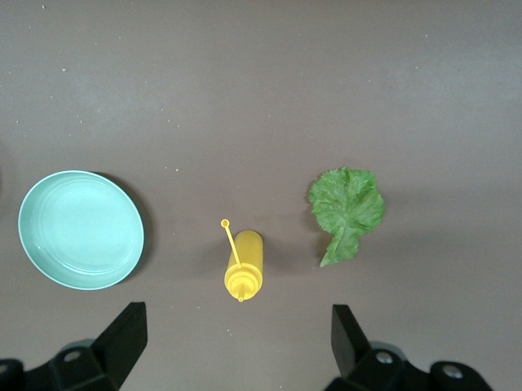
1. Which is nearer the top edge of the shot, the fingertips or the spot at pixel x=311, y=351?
the fingertips
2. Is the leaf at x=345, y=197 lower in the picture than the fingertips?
no
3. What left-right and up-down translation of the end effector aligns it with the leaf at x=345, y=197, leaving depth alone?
14.5 centimeters right and 1.9 centimeters up
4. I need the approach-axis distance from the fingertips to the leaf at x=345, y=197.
~34.0 centimeters
